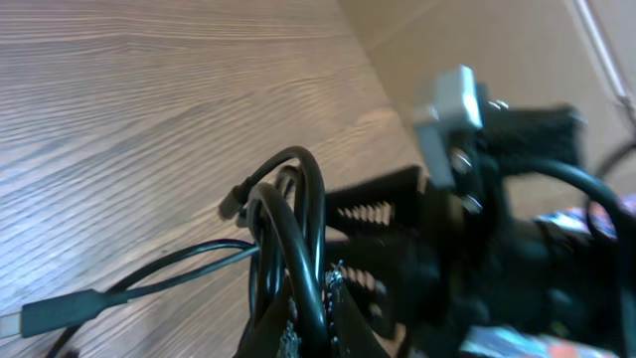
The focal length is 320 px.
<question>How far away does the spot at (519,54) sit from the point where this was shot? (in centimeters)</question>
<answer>Its depth is about 71.5 cm.</answer>
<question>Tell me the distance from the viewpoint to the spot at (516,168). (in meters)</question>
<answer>The depth is 0.123 m.</answer>
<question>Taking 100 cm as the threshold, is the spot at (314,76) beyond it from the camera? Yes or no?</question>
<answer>no</answer>
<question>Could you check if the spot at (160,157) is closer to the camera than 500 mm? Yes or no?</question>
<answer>yes</answer>
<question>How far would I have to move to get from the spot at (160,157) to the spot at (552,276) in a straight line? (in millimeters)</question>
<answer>It comes to 355 mm.</answer>
